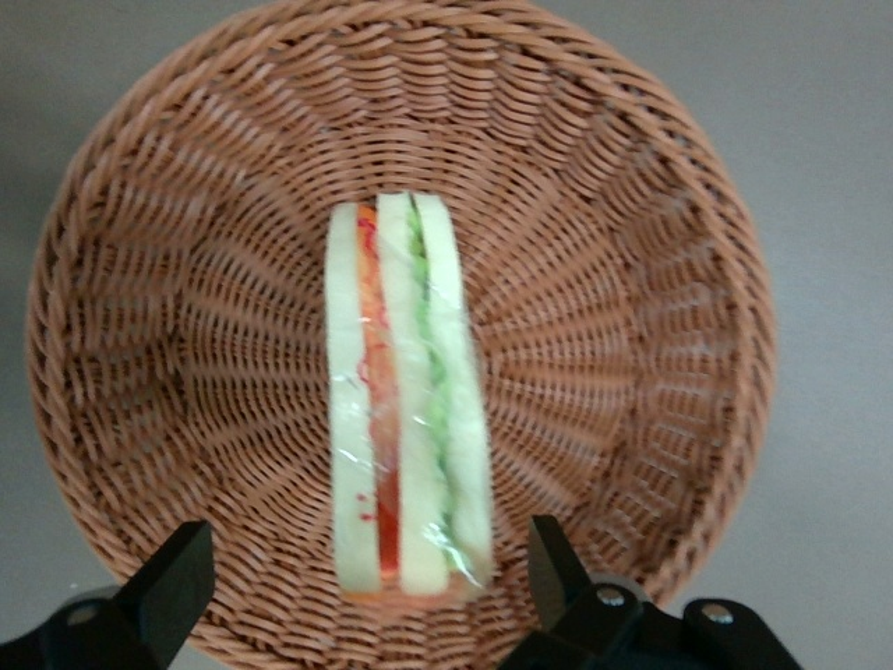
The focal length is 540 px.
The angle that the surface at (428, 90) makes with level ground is 66°.
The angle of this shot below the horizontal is 81°.
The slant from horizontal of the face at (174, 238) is 55°.
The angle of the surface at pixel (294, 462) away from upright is 89°.
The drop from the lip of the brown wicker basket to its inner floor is 0.047 meters.
